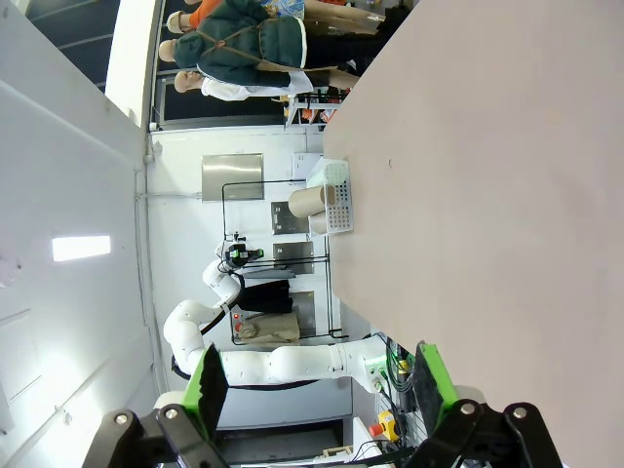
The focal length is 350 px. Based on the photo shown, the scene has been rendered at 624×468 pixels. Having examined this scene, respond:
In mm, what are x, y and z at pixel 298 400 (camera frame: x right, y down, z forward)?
(-183, 1912, 4140)

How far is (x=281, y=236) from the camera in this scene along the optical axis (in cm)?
439.2

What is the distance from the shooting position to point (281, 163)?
171.08 inches

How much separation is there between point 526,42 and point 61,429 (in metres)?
2.830

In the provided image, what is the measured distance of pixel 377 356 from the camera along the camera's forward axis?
3.481 ft

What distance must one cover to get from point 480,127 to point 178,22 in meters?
2.254

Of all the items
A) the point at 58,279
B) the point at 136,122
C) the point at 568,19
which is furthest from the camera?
the point at 136,122

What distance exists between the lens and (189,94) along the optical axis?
409.6cm

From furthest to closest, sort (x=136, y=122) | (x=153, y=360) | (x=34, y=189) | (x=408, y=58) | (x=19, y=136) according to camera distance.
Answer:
(x=153, y=360), (x=136, y=122), (x=34, y=189), (x=19, y=136), (x=408, y=58)

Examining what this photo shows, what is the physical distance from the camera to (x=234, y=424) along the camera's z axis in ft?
13.207

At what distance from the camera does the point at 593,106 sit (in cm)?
20.9

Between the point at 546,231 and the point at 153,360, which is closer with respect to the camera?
the point at 546,231

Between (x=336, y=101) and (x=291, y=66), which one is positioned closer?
(x=291, y=66)

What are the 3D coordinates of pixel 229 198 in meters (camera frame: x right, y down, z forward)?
(-1.036, -0.601, 4.264)

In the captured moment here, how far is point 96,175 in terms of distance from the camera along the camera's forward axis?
2692mm

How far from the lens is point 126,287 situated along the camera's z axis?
11.088ft

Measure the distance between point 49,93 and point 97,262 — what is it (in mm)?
1536

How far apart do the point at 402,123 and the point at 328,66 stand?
1.661m

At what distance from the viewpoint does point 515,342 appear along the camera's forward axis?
337 millimetres

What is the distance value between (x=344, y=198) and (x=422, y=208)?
39.8 cm

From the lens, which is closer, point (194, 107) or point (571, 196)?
point (571, 196)

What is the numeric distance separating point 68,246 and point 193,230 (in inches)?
80.11

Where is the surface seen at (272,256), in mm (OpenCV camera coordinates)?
(-510, 122, 4383)
